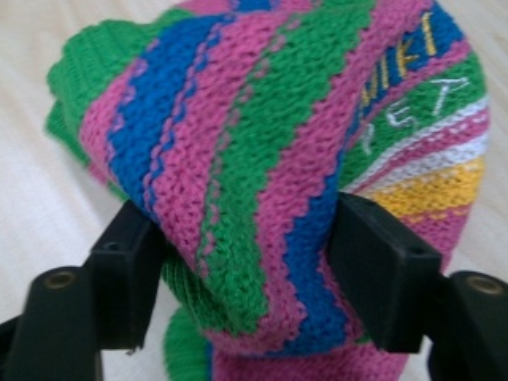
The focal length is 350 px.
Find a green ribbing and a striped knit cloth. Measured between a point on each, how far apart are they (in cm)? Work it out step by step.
Green ribbing: at (100, 51), depth ≈ 9.4 cm
Striped knit cloth: at (245, 107), depth ≈ 7.8 cm
Difference across the image ≈ 4.3 cm
Depth difference = 9.4 − 7.8 = 1.6 cm
Total distance = √(difference across the image² + depth difference²) = √(4.3² + 1.6²) = 4.6 cm
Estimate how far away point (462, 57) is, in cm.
8.7
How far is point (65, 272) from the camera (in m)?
0.066
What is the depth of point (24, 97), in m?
0.166
